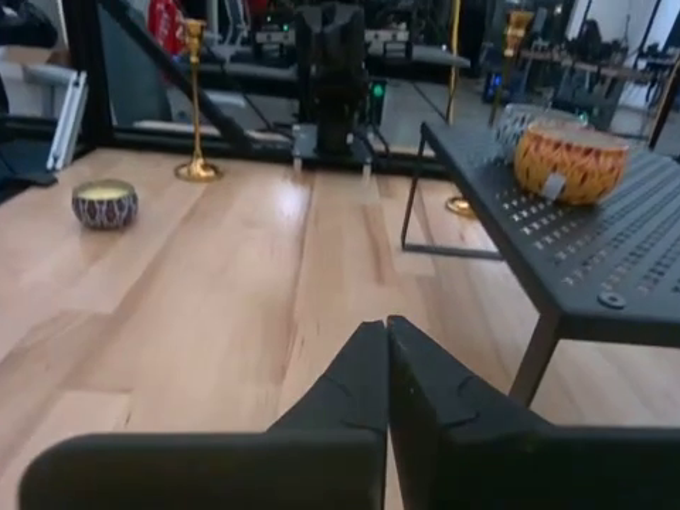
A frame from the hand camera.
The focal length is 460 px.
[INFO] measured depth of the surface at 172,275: 41 cm.
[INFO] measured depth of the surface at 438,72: 117 cm.
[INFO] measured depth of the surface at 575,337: 17 cm.
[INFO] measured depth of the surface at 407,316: 39 cm.
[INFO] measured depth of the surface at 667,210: 29 cm.
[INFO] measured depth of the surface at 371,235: 53 cm.
